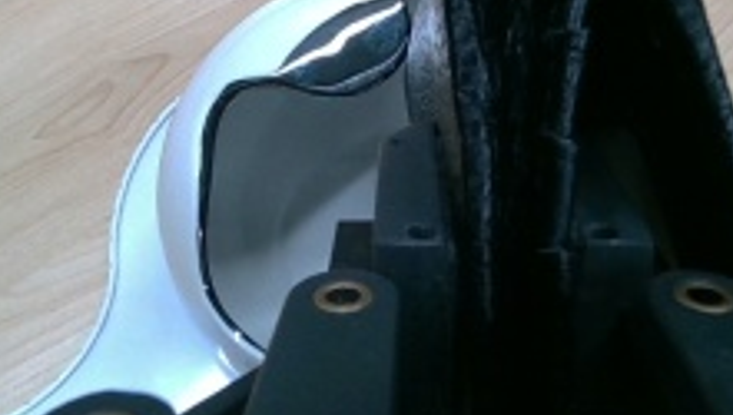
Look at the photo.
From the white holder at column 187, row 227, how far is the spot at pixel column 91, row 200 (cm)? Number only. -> 12.1
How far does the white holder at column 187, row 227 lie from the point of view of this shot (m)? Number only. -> 0.180
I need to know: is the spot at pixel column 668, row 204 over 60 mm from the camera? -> Yes
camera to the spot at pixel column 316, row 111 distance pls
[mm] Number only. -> 202
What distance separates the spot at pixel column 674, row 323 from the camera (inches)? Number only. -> 2.7
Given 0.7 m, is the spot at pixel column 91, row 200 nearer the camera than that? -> Yes
